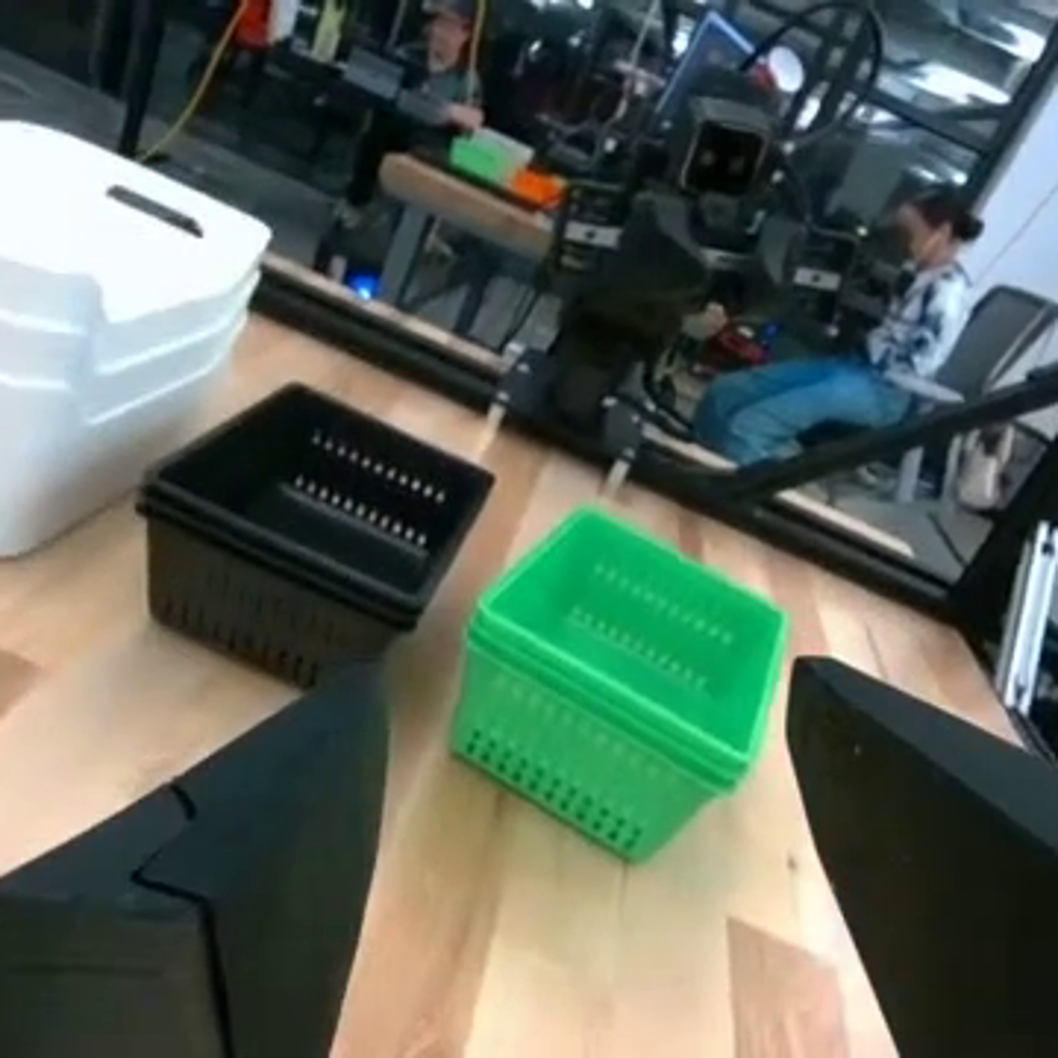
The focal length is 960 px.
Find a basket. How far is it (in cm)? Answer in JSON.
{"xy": [624, 648], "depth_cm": 48.8}
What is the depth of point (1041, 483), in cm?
76.2
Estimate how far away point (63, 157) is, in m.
0.488
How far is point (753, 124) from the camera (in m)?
0.555
